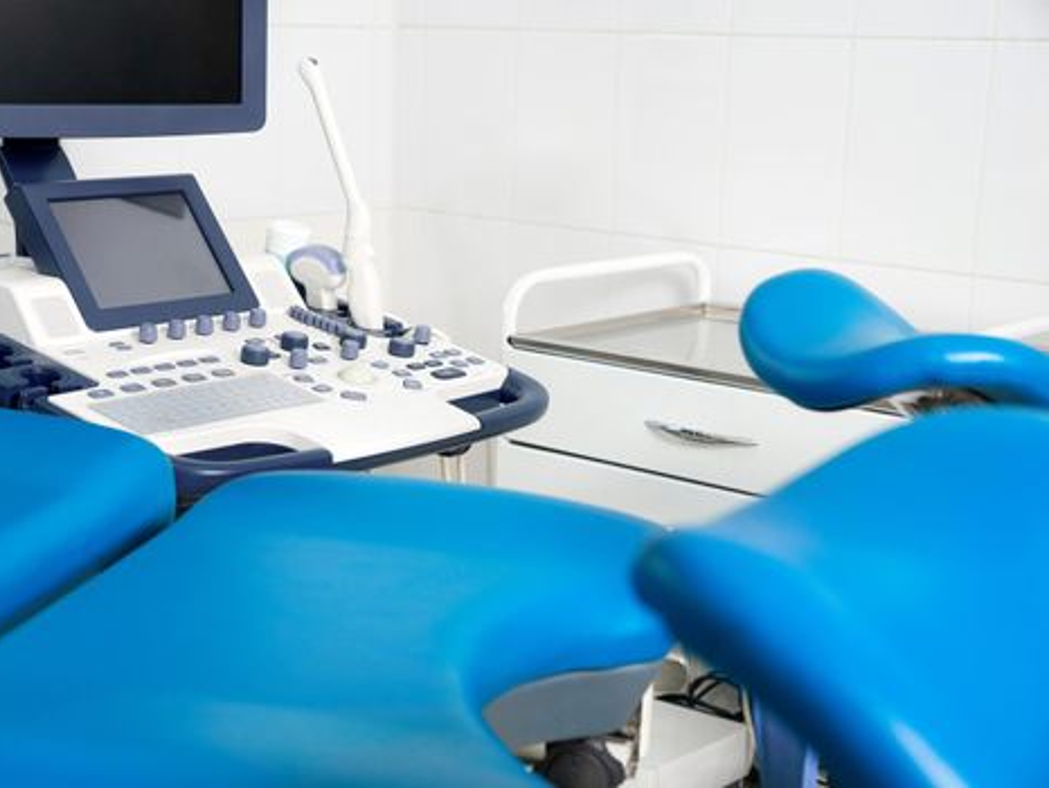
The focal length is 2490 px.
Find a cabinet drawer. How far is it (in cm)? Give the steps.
Position in the image: (685, 426)
Edges: (514, 363), (892, 426)
Span in the image = sqrt((892 - 514)^2 + (426 - 363)^2) = 383 px
Real span: about 46.9 cm
Depth = focal length * real span / span in the image = 2490 * 46.9 / 383 = 304.9 cm
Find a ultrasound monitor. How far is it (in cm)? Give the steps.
Position in the image: (131, 248)
Edges: (10, 208), (253, 291)
Span in the image = sqrt((253 - 10)^2 + (291 - 208)^2) = 257 px
Real span: about 28.2 cm
Depth = focal length * real span / span in the image = 2490 * 28.2 / 257 = 273.2 cm
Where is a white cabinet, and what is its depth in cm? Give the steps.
Position in the image: (662, 415)
Edges: (509, 361), (897, 424)
Span in the image = sqrt((897 - 509)^2 + (424 - 361)^2) = 393 px
Real span: about 48.7 cm
Depth = focal length * real span / span in the image = 2490 * 48.7 / 393 = 308.6 cm
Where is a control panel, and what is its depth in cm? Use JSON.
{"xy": [219, 370], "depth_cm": 261.0}
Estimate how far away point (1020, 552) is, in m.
1.371
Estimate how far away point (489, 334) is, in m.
3.824
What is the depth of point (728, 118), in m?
3.423
